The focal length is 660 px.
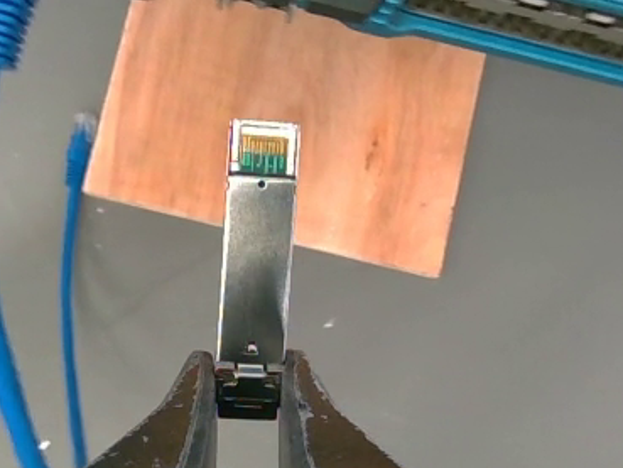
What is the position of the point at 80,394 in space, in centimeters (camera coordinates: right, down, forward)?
(-13.7, 9.5, 37.8)

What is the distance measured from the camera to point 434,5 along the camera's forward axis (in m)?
0.14

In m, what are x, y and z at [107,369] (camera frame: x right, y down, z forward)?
(-0.121, 0.080, 0.382)

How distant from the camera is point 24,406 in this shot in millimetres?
152

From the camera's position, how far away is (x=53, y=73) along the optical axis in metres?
0.39

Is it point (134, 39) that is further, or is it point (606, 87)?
point (606, 87)

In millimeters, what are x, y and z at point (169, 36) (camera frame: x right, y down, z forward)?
(-85, -118, 397)

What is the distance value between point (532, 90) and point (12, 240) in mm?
340

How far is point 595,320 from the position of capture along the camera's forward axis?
43.9 centimetres

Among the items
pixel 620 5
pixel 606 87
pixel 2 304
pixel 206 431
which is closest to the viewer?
pixel 206 431

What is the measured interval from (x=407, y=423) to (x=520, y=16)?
317mm

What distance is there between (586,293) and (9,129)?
0.38m

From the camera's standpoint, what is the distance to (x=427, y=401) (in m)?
0.41

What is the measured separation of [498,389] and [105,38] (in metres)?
0.33

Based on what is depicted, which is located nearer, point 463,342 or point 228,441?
point 228,441

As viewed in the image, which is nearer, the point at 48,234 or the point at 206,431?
the point at 206,431

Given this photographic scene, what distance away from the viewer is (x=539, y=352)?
1.411 feet

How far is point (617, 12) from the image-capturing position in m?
0.12

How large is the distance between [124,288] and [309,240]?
4.52 inches

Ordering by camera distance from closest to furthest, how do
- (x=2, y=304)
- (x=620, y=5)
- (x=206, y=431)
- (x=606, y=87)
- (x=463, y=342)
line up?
(x=206, y=431) → (x=620, y=5) → (x=2, y=304) → (x=463, y=342) → (x=606, y=87)

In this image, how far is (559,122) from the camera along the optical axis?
44.6 centimetres

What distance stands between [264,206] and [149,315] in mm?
279

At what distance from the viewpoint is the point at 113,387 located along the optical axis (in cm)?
38.2
